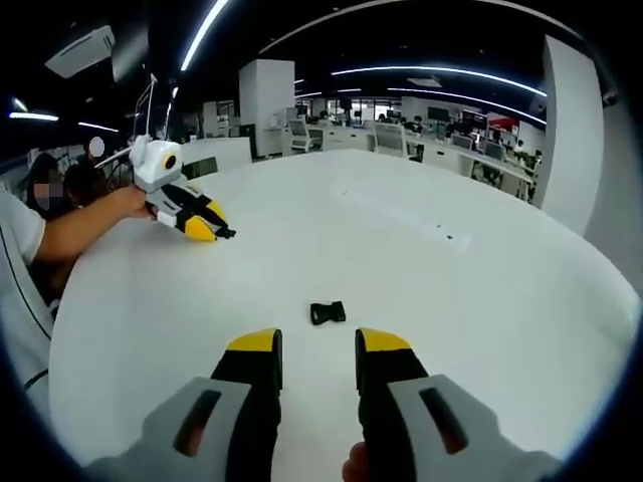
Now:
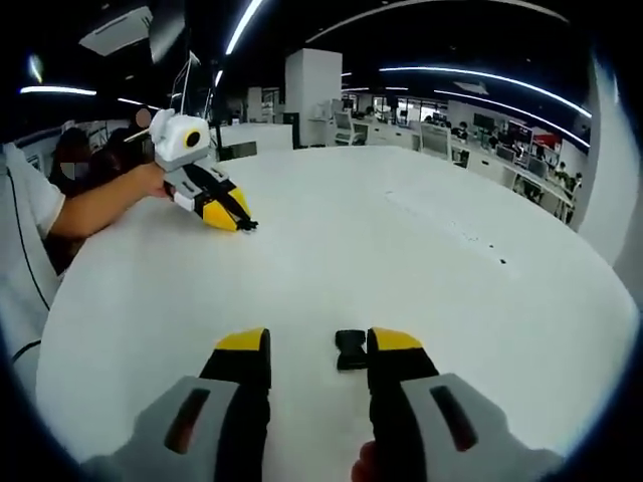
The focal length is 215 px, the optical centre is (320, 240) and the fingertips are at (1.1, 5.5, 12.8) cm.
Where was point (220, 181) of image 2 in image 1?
[197, 197]
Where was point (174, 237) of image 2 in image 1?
[158, 252]
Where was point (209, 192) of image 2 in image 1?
[188, 208]
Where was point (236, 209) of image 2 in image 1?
[216, 220]
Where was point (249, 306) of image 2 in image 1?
[235, 310]
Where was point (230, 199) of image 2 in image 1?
[210, 212]
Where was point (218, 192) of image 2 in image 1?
[196, 207]
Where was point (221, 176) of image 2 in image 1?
[196, 192]
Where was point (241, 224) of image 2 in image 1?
[220, 234]
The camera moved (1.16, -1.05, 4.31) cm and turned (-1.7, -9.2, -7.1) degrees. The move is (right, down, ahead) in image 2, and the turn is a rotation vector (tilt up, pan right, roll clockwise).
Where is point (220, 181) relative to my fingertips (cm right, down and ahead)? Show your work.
In image 1: (197, 197)
Lens distortion: too large to triangulate
Estimated depth ≈ 26.9 cm
Right of the camera ≈ -13.9 cm
Down from the camera ≈ -8.3 cm
Offset = (right, down, depth) - fingertips = (-13.9, -8.3, 26.9) - (1.1, 5.5, 12.8) = (-15.0, -13.8, 14.1) cm
Would closing now pinch that exact spot? no
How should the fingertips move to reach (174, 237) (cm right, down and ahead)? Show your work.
In image 1: (158, 252)
Lens distortion: too large to triangulate
Estimated depth ≈ 24.3 cm
Right of the camera ≈ -19.9 cm
Down from the camera ≈ -0.4 cm
Offset = (right, down, depth) - fingertips = (-19.9, -0.4, 24.3) - (1.1, 5.5, 12.8) = (-21.0, -5.9, 11.5) cm
Would closing now pinch that exact spot? no
